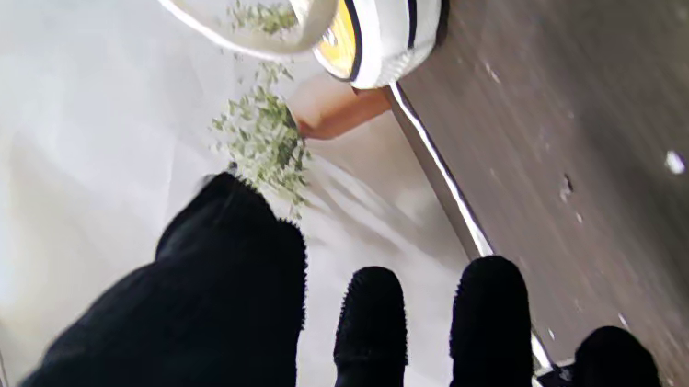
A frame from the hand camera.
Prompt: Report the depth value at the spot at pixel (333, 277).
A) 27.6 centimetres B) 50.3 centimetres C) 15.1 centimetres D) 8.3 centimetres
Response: B

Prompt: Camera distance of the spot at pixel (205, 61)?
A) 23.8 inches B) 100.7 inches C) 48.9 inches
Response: A

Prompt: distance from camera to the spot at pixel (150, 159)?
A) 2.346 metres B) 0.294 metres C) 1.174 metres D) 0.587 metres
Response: D

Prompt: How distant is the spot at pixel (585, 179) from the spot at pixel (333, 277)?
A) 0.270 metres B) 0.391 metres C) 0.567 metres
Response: B

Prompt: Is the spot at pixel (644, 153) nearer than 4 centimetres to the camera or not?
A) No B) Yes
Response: A

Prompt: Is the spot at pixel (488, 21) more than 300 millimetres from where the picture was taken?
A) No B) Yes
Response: A

